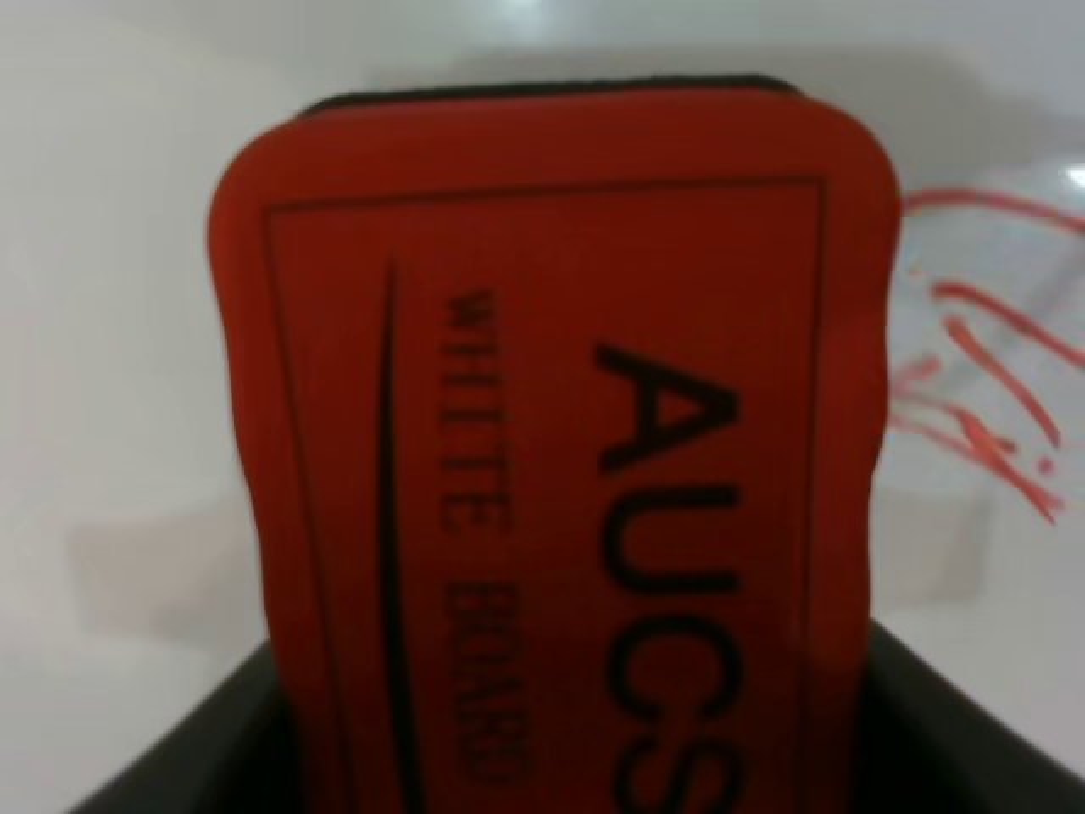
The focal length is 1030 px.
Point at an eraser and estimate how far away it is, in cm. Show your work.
Position in the image: (560, 460)
Edge pixels: (238, 445), (880, 445)
Size in the image = 880 - 238 = 642 px
Physical size ≈ 5.7 cm
Distance from the camera = focal length × physical size / size in the image = 1030 × 5.7 / 642 = 9.1 cm
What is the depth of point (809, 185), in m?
0.085
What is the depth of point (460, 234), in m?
0.086
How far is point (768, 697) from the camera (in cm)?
9.8
